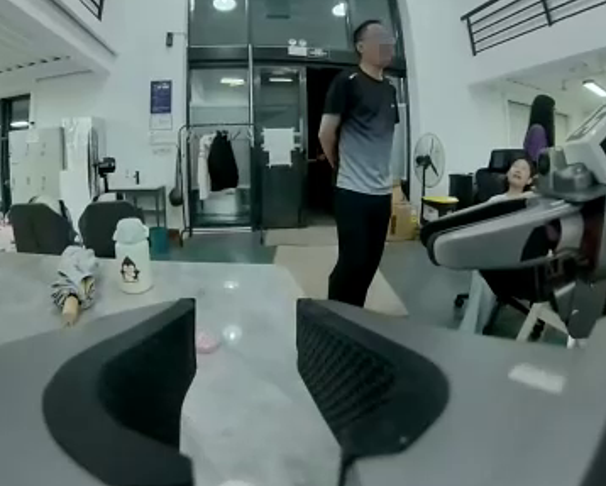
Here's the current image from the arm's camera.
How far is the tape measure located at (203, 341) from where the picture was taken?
1.5ft
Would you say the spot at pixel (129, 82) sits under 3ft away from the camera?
No
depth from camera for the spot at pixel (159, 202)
9.4ft
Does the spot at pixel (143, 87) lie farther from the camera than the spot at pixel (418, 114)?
No
